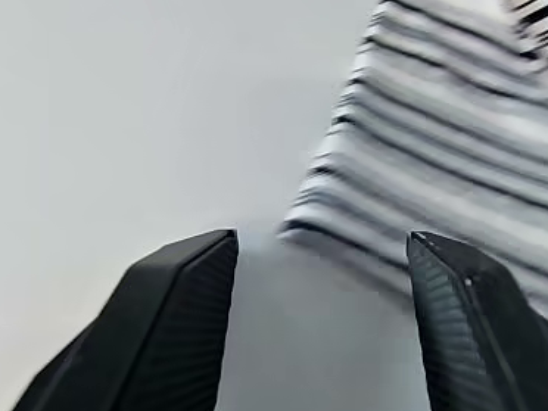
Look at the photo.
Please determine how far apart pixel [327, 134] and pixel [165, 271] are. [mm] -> About 63 mm
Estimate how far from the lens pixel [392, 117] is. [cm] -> About 12.1 cm
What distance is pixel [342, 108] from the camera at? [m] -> About 0.122 m
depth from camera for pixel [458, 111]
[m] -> About 0.124 m
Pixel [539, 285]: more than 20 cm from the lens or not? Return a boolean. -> False
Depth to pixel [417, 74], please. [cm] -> About 12.9 cm
